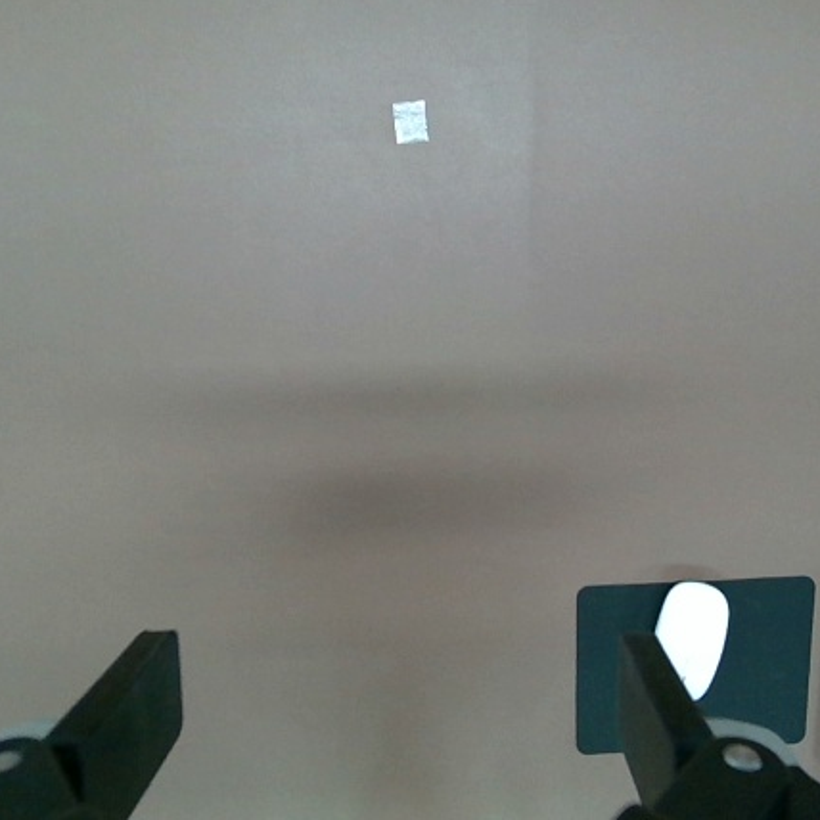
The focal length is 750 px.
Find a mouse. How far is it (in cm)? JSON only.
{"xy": [694, 619], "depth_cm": 62.3}
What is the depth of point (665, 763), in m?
0.116
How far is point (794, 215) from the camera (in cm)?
57.6
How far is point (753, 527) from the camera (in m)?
0.625
